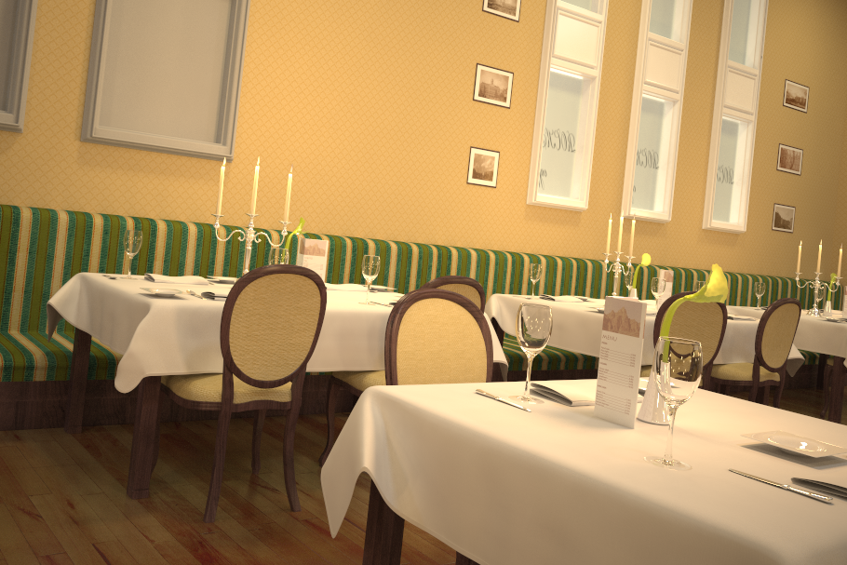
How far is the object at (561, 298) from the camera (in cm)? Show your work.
Opposite edges: (539, 298), (582, 299)
Physical span ≈ 28.5 cm
Span in pixels = sqrt((582 - 539)^2 + (299 - 298)^2) = 43 px
Focal length ≈ 830 px
Distance from the camera = focal length * physical span / span in pixels = 830 * 28.5 / 43 = 550.1 cm
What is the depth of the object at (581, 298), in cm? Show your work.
Opposite edges: (562, 298), (596, 300)
Physical span ≈ 24.3 cm
Span in pixels = sqrt((596 - 562)^2 + (300 - 298)^2) = 34 px
Distance from the camera = focal length * physical span / span in pixels = 830 * 24.3 / 34 = 593.2 cm
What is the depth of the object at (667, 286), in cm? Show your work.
Opposite edges: (661, 268), (658, 309)
Physical span ≈ 27.6 cm
Span in pixels = sqrt((661 - 658)^2 + (309 - 268)^2) = 41 px
Distance from the camera = focal length * physical span / span in pixels = 830 * 27.6 / 41 = 558.7 cm
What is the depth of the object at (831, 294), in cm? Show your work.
Opposite edges: (836, 275), (826, 316)
Physical span ≈ 36.6 cm
Span in pixels = sqrt((836 - 826)^2 + (316 - 275)^2) = 42 px
Distance from the camera = focal length * physical span / span in pixels = 830 * 36.6 / 42 = 723.3 cm
